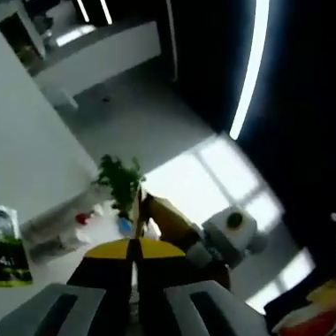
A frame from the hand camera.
<question>Depth of the potted plant at 121,180 from the viewer?</question>
<answer>3.6 ft, roughly.</answer>
<question>Quick one: depth of the green-and-black packet at 1,244?</question>
<answer>It's roughly 0.7 ft from the lens.</answer>
<question>please estimate depth for point 104,129</question>
<answer>Roughly 10.2 ft.</answer>
<question>Can you measure point 240,74 to the green-and-black packet at 1,244?</question>
<answer>It comes to 9.8 ft.</answer>
<question>camera to point 108,163 distance pls</question>
<answer>3.8 ft or so.</answer>
